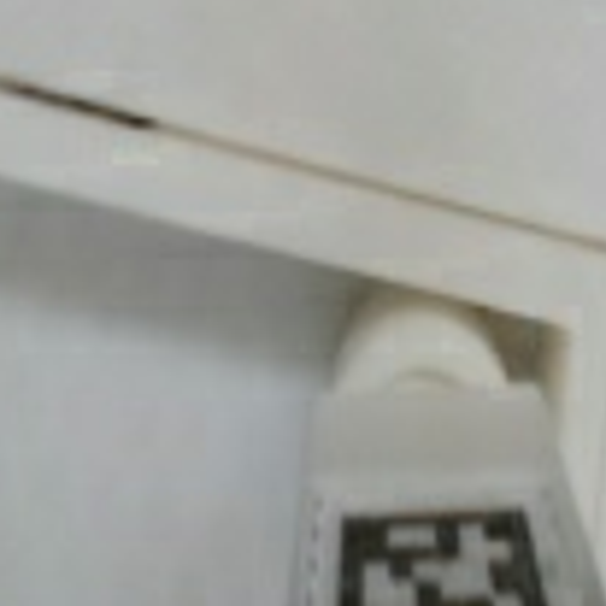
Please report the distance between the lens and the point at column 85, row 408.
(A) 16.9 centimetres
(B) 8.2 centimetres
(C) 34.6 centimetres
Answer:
(A)
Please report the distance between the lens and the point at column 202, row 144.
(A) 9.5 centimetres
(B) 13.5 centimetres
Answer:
(B)
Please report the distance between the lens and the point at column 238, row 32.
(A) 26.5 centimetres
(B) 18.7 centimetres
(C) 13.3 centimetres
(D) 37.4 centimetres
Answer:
(C)
